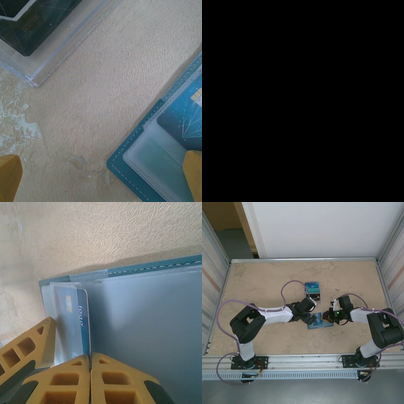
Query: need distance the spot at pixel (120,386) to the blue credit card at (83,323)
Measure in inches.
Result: 1.8 inches
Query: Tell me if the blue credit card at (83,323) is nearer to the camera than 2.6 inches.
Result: No
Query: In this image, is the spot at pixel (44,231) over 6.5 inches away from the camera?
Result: No
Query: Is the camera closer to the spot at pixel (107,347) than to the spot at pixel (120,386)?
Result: No
